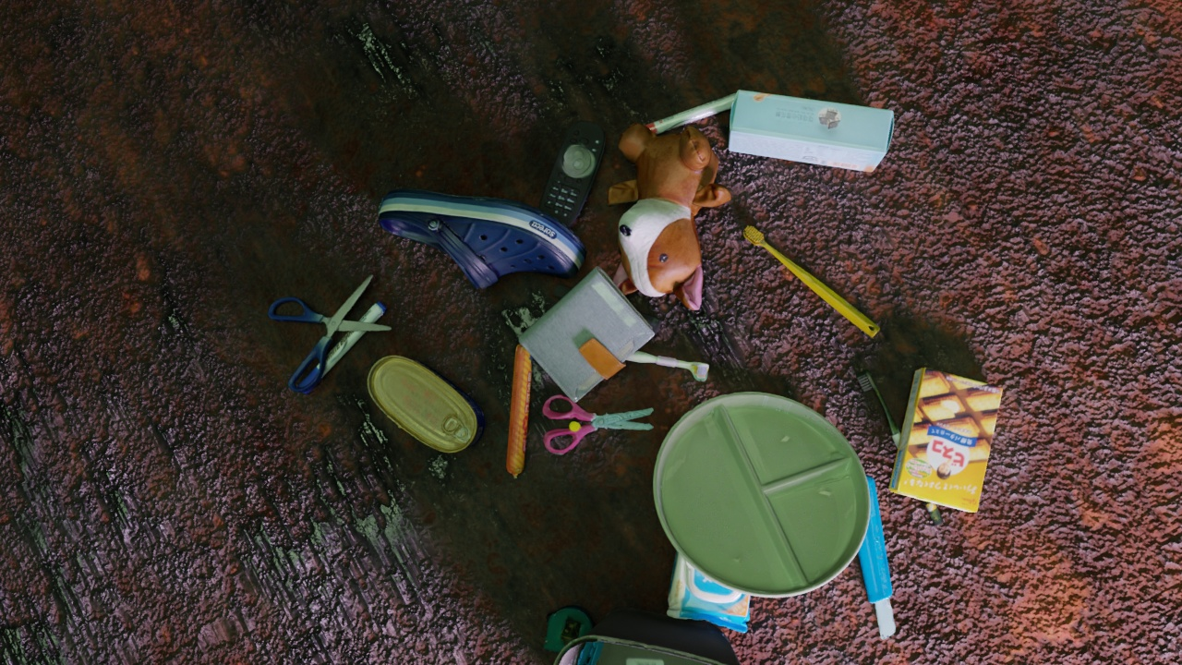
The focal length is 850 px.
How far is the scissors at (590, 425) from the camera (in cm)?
99.1
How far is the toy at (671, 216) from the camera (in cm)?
94.6
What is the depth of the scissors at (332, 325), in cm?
103.2
